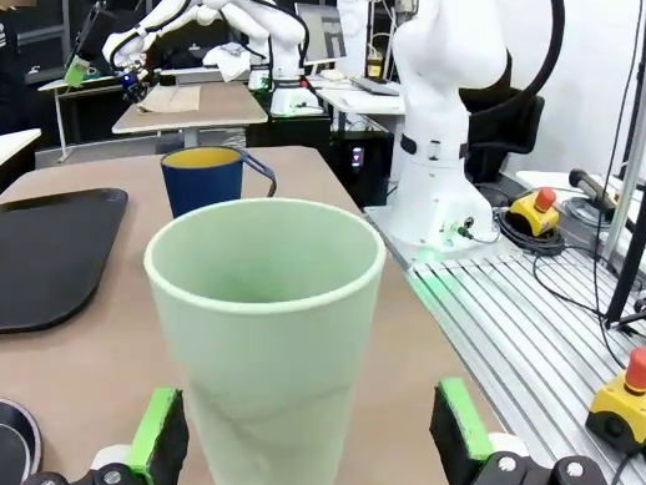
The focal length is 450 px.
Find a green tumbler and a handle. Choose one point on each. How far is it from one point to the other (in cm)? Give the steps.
Green tumbler: at (266, 283), depth ≈ 21.1 cm
Handle: at (250, 158), depth ≈ 41.6 cm
Gap in the image plane ≈ 11.6 cm
Depth gap = 41.6 − 21.1 = 20.5 cm
Straight-line distance = √(gap in the image plane² + depth gap²) = √(11.6² + 20.5²) = 23.6 cm
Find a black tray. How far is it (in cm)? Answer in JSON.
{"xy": [23, 268], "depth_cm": 44.1}
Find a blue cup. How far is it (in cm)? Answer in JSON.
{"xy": [202, 177], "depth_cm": 37.8}
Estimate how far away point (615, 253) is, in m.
0.744
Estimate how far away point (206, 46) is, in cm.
389.4
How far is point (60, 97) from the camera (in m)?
3.512
